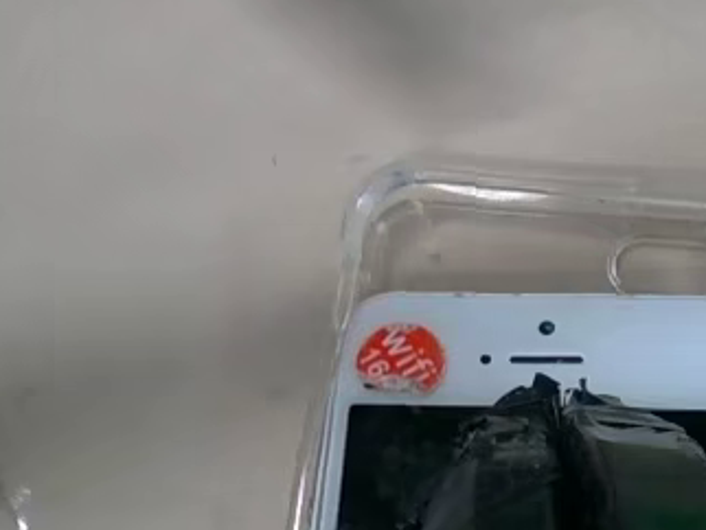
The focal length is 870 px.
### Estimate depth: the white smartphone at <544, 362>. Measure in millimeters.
around 107 mm

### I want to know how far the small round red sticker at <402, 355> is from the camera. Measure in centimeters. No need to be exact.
around 11 cm

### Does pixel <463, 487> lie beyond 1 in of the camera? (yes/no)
yes

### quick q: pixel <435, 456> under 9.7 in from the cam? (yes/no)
yes

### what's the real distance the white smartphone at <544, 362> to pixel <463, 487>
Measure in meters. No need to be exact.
around 0.04 m

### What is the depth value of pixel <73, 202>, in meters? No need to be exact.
around 0.13 m

